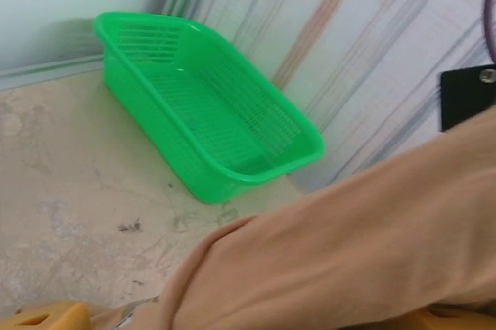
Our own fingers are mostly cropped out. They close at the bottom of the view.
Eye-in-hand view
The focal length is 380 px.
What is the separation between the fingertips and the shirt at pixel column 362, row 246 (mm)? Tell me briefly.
37mm, roughly.
